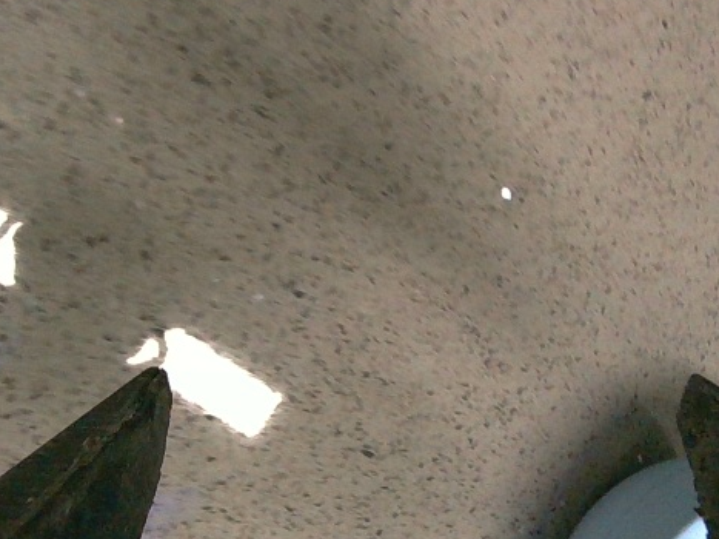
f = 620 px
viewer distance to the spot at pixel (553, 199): 22.0 centimeters
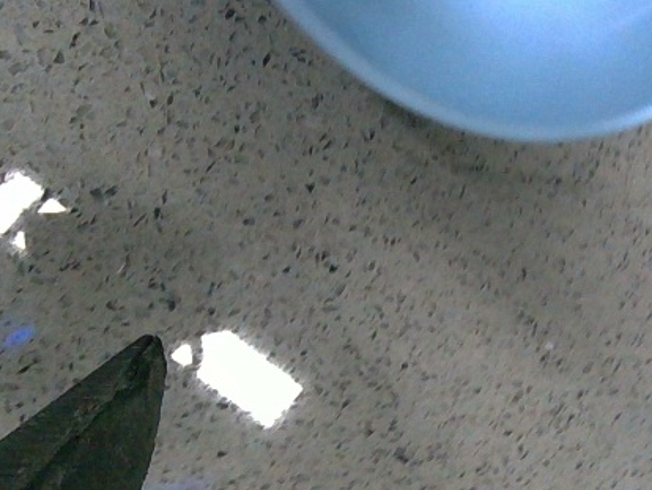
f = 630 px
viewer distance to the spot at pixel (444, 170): 17.3 centimeters
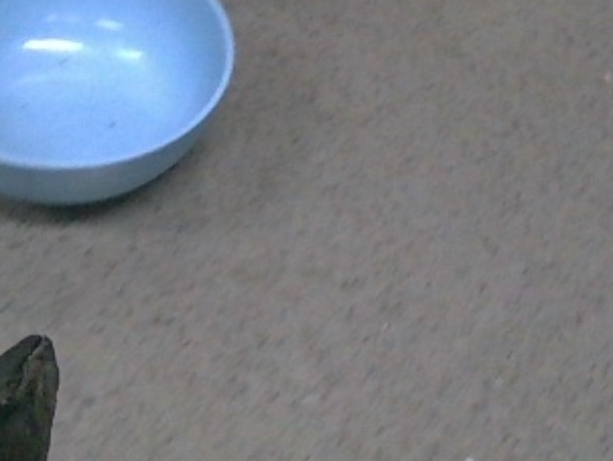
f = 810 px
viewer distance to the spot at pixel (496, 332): 34.3 centimeters
